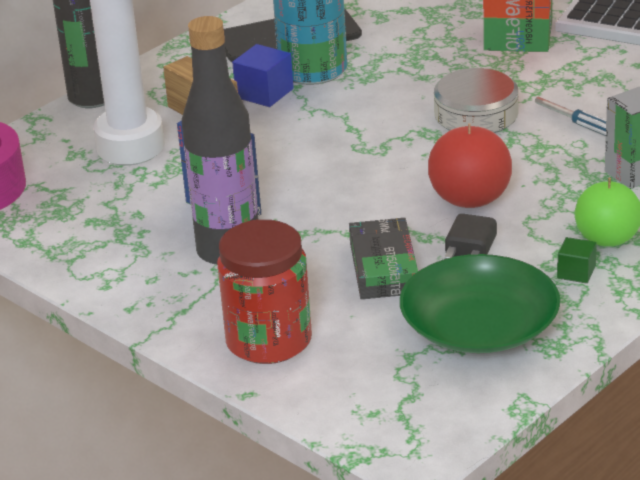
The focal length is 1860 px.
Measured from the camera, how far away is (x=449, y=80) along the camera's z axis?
188.9 cm

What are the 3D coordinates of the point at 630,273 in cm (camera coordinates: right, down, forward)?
(27.5, 3.0, 165.3)

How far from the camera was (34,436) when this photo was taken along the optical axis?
2236 millimetres

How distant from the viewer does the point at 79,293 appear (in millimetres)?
1676

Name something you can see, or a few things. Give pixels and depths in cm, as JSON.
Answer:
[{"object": "bottle", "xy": [216, 143], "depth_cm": 162.7}, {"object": "can", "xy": [476, 99], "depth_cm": 185.4}]

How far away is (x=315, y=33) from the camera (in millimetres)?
1931

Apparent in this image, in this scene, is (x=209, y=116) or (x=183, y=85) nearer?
(x=209, y=116)

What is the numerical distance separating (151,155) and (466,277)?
384mm

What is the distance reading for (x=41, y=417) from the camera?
2.233 meters

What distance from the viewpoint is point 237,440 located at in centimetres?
254.4

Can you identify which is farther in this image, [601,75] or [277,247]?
[601,75]

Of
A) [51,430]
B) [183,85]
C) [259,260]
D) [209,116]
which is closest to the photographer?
[259,260]

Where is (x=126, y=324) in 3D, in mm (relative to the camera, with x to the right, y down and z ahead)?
(-170, 74, 1633)

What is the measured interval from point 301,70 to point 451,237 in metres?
0.358

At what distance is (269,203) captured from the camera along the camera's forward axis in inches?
70.16

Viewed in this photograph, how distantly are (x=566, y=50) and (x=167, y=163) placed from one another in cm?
45.9

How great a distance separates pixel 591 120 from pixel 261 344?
47.9 centimetres

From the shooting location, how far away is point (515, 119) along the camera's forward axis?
187.6 centimetres
